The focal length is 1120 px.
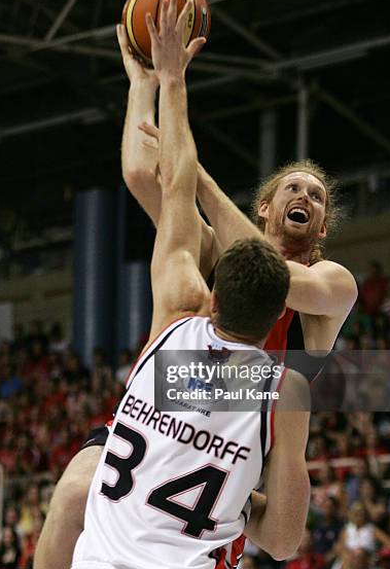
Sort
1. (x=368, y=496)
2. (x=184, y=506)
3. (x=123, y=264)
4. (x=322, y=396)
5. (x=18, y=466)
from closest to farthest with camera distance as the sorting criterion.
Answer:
(x=184, y=506)
(x=322, y=396)
(x=368, y=496)
(x=18, y=466)
(x=123, y=264)

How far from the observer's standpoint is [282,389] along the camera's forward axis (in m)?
3.10

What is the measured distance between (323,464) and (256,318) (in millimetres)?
8195

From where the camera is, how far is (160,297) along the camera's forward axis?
3338 mm

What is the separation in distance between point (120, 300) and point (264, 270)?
15.1m

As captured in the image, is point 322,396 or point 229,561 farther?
point 322,396

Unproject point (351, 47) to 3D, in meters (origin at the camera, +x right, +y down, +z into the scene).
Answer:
(2.17, -3.29, 15.52)

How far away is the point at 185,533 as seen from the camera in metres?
3.08

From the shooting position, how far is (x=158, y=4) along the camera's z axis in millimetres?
4289

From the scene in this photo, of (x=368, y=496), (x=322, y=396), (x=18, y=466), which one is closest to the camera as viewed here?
(x=322, y=396)

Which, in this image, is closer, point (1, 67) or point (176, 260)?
point (176, 260)

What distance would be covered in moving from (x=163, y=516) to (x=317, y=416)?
32.2 ft

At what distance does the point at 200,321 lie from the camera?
125 inches

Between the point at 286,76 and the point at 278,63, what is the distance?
1.17 ft

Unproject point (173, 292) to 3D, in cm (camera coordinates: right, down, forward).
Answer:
(-6, 2, 330)

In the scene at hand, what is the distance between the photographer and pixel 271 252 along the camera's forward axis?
305cm

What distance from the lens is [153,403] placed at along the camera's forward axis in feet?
10.3

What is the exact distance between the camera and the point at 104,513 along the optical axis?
3.15m

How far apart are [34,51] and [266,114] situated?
3.94 m

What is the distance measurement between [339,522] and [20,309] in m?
13.7

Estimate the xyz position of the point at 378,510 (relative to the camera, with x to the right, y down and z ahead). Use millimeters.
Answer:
(1642, 2030, 10045)

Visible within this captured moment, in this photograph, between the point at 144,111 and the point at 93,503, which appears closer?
the point at 93,503

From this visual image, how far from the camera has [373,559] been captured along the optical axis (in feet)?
31.6
